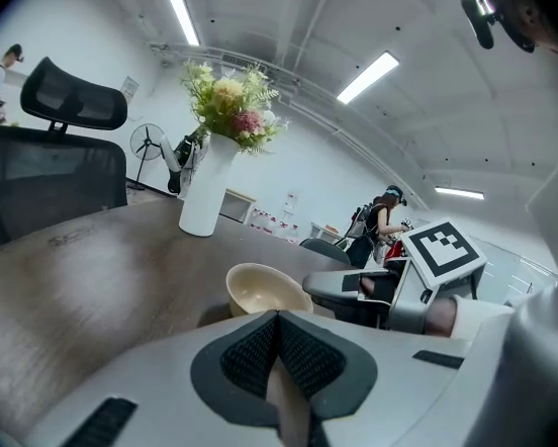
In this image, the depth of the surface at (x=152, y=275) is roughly 6.3 inches.
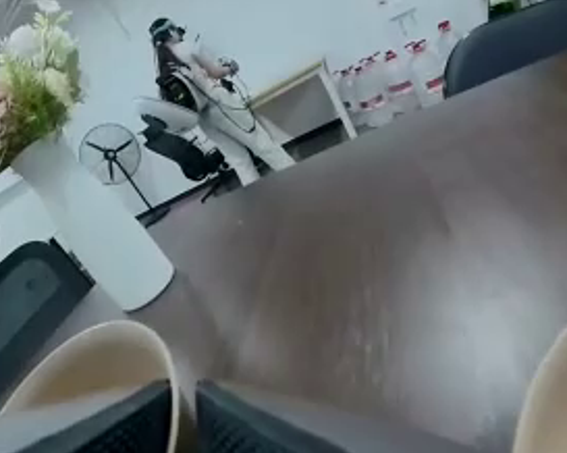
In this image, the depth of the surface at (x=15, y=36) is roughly 8.7 inches.
